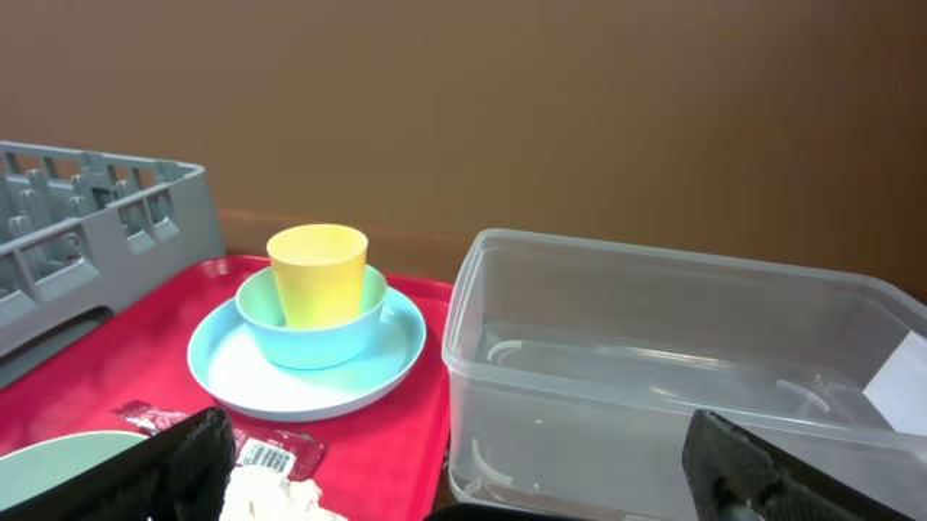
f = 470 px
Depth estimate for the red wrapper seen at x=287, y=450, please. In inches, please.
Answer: 11.6in.
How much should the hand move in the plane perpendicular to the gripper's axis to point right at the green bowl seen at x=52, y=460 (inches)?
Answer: 8.2in left / 4.8in down.
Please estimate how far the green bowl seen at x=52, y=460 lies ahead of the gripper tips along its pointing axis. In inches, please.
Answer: 3.9in.
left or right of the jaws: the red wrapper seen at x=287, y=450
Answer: Left.
